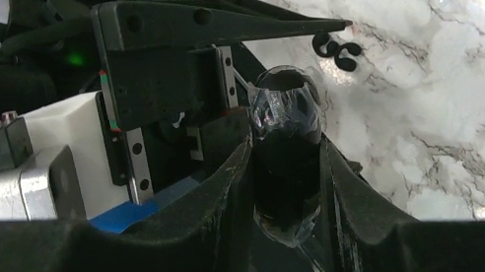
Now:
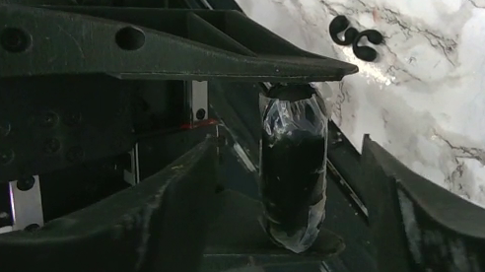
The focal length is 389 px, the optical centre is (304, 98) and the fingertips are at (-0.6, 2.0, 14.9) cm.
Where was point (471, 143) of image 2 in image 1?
[445, 142]
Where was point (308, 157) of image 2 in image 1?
[300, 149]
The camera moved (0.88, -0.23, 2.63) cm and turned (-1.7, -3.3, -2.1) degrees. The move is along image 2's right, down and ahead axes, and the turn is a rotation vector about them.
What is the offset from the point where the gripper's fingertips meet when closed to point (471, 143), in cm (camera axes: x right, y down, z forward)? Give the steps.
In image 1: (445, 142)
Lens distortion: small
Without the rotation = (445, 142) rotated by (1.7, 3.3, 2.1) degrees = (469, 137)
Shift in y = 137 - 143 = -6 px, too small to triangulate
Estimated depth: about 28.2 cm
Right of the camera = (x - centre x) * depth / focal length = (471 - 304) * 28.2 / 389 = 12.1 cm
Down from the camera = (y - centre y) * depth / focal length = (143 - 98) * 28.2 / 389 = 3.3 cm
From the fingertips = (right, down, depth) - fingertips = (12.1, 3.3, 28.2) - (-0.6, 2.0, 14.9) = (12.7, 1.3, 13.3) cm
Would closing now pinch that exact spot? no
